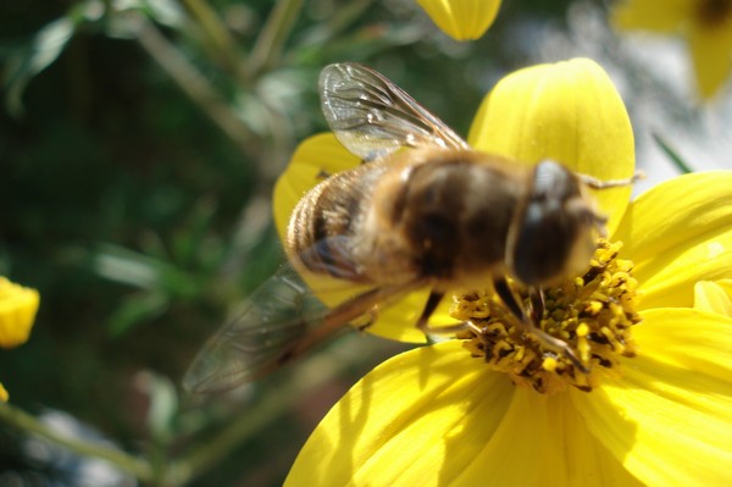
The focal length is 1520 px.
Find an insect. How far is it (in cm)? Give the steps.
Pixel: (408, 231)
Edge pixels: (184, 381), (631, 180)
Apparent span = sqrt((631 - 184)**2 + (381 - 180)**2) = 490 px
Physical span ~ 2.0 cm
Depth = focal length * physical span / apparent span = 1520 * 2.0 / 490 = 6.2 cm
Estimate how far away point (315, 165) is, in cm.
7.6
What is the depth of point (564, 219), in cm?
6.1
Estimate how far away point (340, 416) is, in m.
0.070
